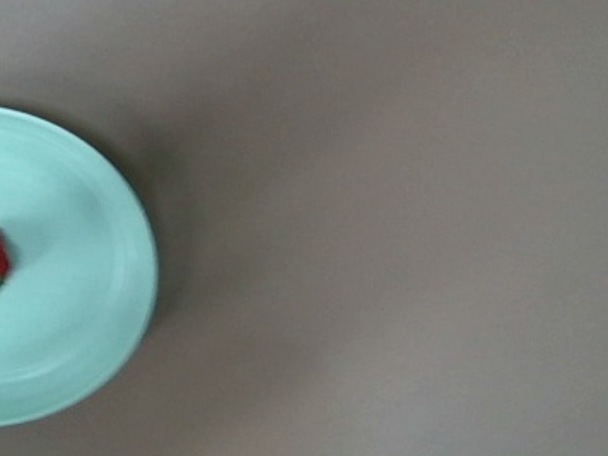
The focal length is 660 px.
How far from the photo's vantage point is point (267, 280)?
17.42 inches

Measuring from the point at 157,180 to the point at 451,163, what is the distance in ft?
0.646

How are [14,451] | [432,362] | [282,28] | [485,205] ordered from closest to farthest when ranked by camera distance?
[282,28]
[14,451]
[485,205]
[432,362]

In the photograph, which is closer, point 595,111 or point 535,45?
point 535,45

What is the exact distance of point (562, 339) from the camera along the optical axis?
547 mm

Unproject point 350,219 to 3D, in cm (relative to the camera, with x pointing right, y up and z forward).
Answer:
(3.0, 0.6, 44.7)

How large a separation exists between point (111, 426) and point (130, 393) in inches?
1.12

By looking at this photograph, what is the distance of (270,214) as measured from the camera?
427 mm

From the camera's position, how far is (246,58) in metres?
0.387

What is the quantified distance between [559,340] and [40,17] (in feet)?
1.462

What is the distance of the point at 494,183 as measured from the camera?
474 millimetres

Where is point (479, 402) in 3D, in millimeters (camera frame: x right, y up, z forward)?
(136, -138, 542)

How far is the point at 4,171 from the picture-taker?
35.8 centimetres

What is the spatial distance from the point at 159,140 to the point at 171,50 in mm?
53

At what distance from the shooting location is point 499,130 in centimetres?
46.1

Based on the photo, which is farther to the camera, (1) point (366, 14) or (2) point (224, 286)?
(2) point (224, 286)

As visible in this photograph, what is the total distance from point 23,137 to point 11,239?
6.3cm

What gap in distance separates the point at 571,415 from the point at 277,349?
10.89 inches

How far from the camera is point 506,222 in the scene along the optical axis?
48.9 cm

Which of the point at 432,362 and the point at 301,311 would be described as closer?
the point at 301,311

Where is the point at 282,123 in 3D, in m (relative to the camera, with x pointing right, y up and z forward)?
(-0.014, 0.064, 0.408)

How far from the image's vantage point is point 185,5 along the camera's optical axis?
1.199 feet

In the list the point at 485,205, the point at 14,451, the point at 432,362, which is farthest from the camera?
the point at 432,362
